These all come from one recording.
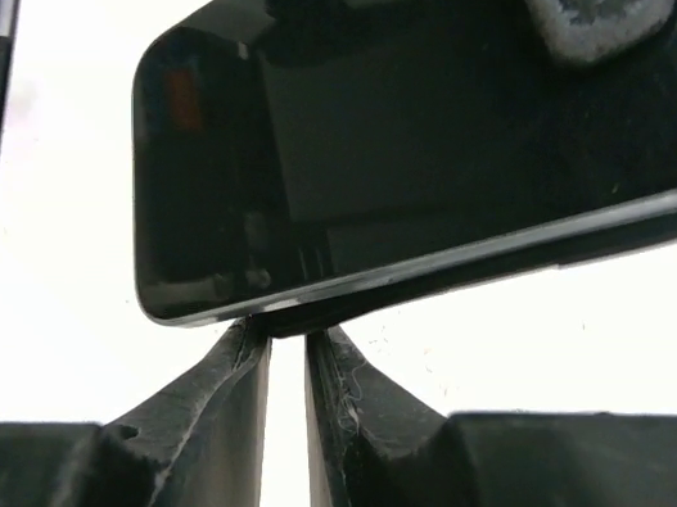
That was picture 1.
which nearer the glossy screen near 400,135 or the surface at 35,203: glossy screen near 400,135
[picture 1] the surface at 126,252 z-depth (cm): 36.3
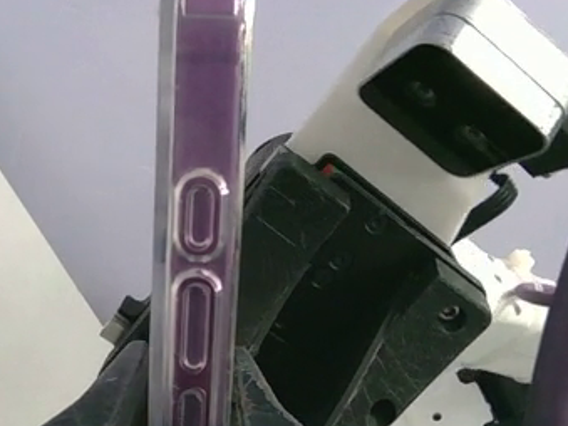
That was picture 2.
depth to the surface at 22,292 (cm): 66.5
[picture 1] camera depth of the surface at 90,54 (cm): 41.6
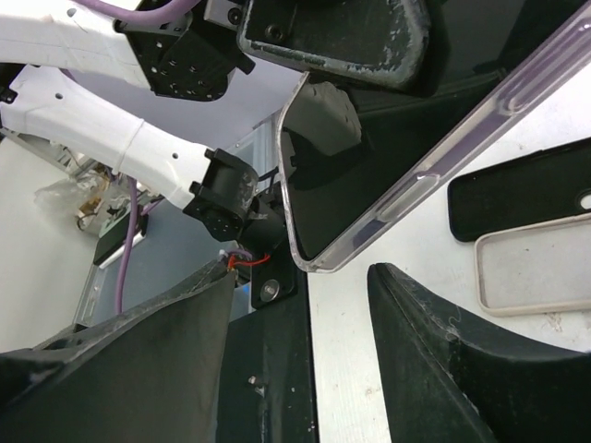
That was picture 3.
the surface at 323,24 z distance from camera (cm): 12.5
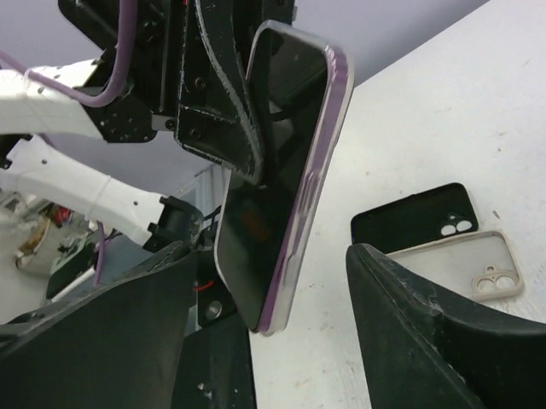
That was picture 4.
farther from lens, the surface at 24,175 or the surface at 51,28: surface at 51,28
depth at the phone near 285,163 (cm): 16.3
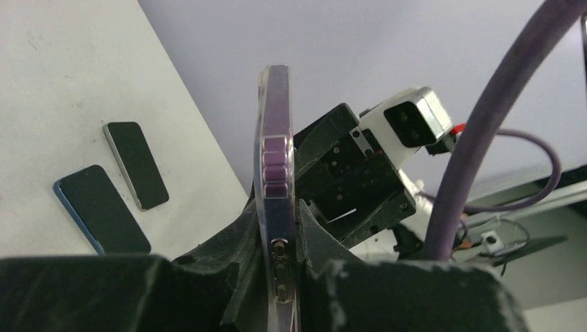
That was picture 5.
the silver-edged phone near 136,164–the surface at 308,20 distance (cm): 50.0
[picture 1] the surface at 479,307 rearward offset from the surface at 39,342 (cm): 8.5
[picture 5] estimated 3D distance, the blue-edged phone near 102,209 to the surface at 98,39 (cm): 31.2
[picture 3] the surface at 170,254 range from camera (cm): 73.6
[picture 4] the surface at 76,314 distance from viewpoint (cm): 7.4
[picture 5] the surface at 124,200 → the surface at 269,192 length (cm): 42.7
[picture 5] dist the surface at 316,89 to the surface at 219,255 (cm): 72.1
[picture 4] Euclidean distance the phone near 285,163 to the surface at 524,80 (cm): 50.3
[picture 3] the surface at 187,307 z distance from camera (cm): 9.8
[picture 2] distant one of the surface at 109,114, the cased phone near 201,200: surface at 109,114
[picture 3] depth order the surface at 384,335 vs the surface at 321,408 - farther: surface at 321,408
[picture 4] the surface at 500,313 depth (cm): 7.8
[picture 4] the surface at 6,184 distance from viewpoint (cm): 46.0
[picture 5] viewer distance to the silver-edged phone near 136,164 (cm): 47.5
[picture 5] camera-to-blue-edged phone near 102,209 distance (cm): 38.8
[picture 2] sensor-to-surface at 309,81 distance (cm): 76.8
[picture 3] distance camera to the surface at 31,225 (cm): 252.4
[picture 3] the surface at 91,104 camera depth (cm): 40.8
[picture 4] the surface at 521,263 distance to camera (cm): 37.0
